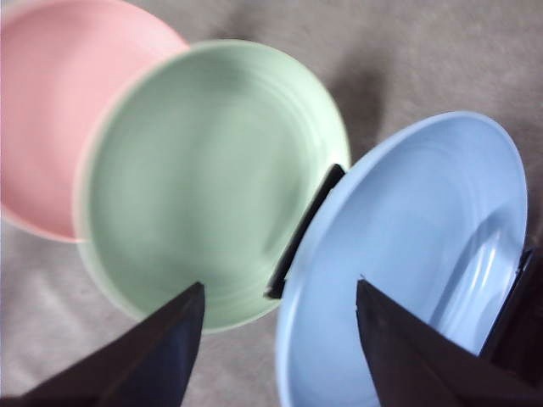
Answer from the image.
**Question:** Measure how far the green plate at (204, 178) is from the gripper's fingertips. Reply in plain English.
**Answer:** The straight-line distance between the gripper tips and the green plate at (204, 178) is 159 millimetres.

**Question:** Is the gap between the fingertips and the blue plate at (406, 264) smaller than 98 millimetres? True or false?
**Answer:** False

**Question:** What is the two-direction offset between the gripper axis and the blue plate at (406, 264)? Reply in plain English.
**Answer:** The in-plane displacement from the gripper axis to the blue plate at (406, 264) amounts to 76 millimetres to the right and 45 millimetres down.

